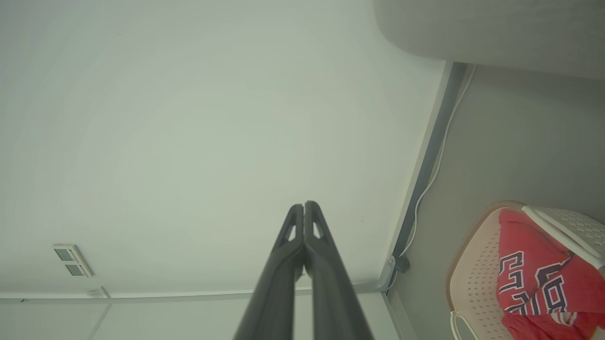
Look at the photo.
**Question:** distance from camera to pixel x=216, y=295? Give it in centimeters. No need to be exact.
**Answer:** 106 centimeters

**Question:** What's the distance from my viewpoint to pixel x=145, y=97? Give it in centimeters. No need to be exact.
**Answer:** 63 centimeters

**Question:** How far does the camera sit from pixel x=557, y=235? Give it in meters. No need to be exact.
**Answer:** 0.29 meters

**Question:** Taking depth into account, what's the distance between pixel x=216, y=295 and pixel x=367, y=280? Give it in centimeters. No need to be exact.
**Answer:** 70 centimeters

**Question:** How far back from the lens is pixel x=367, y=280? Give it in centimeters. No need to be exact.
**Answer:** 112 centimeters

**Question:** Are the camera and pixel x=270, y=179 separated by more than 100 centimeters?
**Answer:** no

